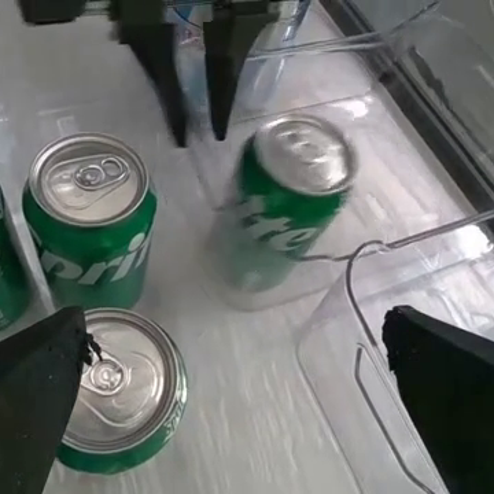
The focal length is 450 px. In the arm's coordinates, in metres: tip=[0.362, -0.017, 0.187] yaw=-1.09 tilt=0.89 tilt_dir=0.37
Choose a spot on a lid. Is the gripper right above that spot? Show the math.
Lid: pixel (87, 180)
Where the gripper would land: (191, 395)
Offset right in the picture: about -0.053 m
Offset up in the picture: about 0.098 m
Picture right, in the arm's axes = (cos(yaw), sin(yaw)) = (cos(-1.09), sin(-1.09)) = (0.462, -0.887)
Picture up, in the arm's axes = (-sin(yaw), cos(yaw)) = (0.887, 0.462)
Move = offset right * picture right + offset up * picture up = -0.053 * (0.462, -0.887) + 0.098 * (0.887, 0.462) = (0.062, 0.092) m
Target = tip + move = (0.362, -0.017) + (0.062, 0.092) = (0.424, 0.075) m
Length of the move = sqrt(0.062^2 + 0.092^2) = 0.111 m
Lined up (within 0.02 m)? 0.111 >= 0.02, so no
